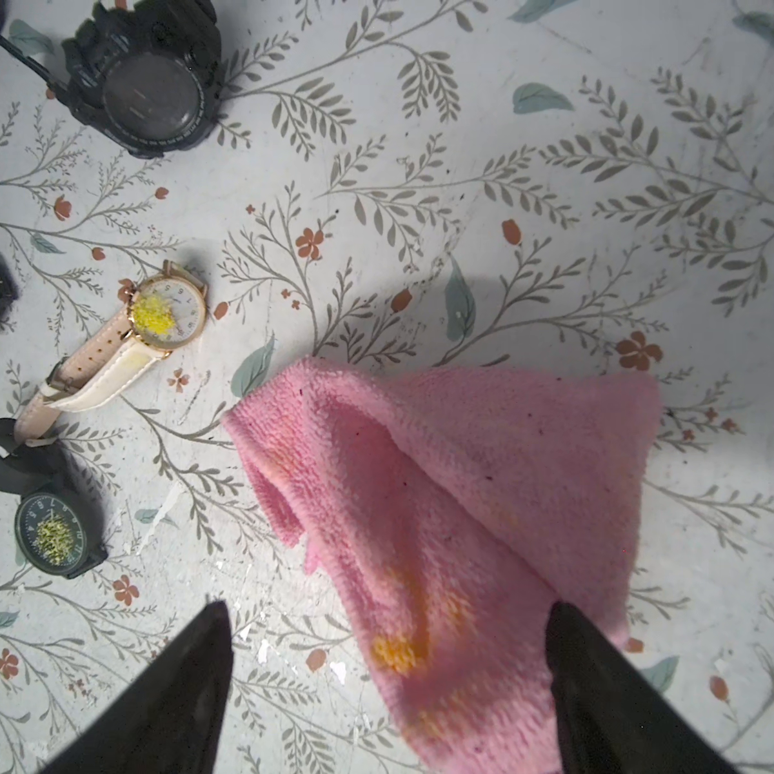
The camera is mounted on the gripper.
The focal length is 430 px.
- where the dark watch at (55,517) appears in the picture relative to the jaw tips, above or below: above
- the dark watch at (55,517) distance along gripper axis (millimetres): 94
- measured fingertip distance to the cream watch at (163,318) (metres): 0.156
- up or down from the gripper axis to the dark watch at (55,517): down
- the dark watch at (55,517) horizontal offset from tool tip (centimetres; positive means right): -16.4
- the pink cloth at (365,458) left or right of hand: left
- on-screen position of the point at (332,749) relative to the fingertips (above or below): below
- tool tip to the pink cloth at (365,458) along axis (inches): 1.7
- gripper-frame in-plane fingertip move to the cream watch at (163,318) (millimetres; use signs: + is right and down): -101, -26
